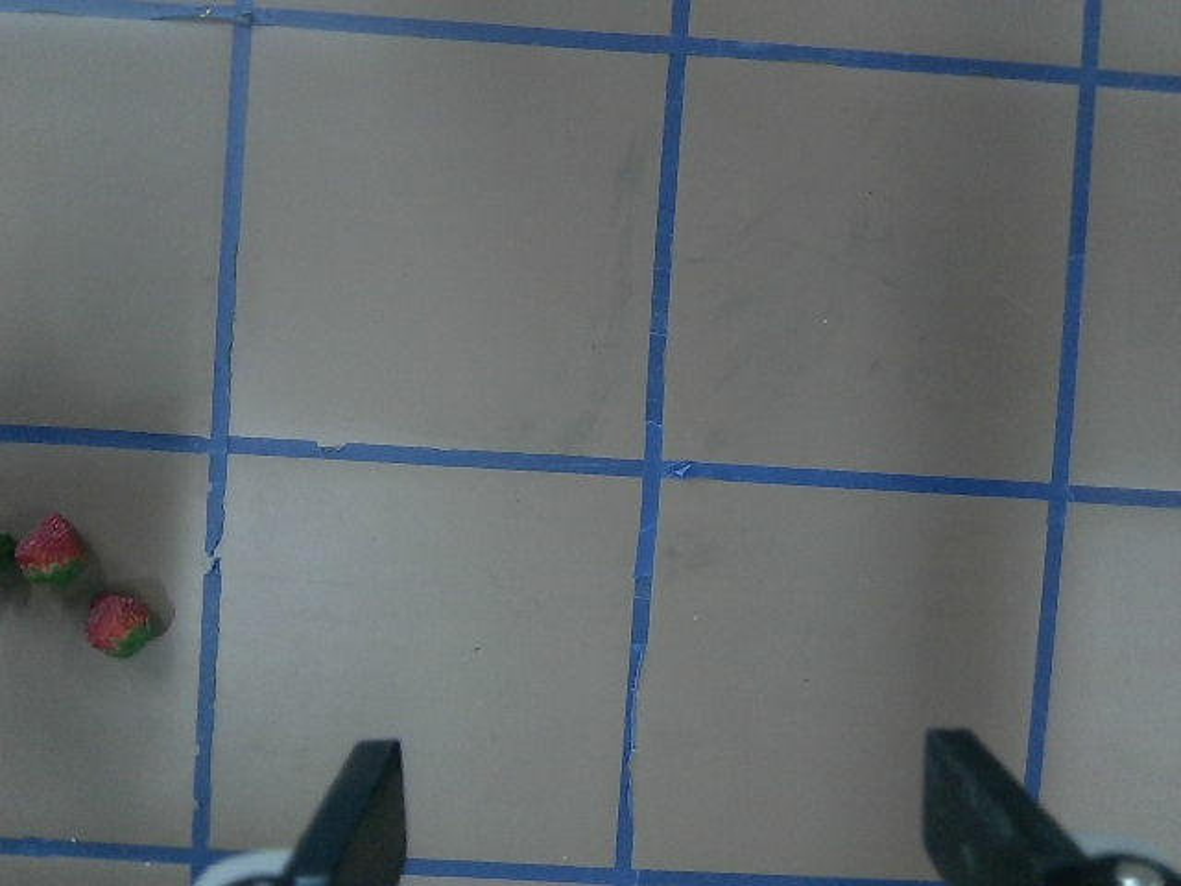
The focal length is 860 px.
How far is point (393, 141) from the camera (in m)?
0.473
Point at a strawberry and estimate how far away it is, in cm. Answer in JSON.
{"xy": [50, 549], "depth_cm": 45.2}
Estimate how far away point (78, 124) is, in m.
0.468
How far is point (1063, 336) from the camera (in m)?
0.488
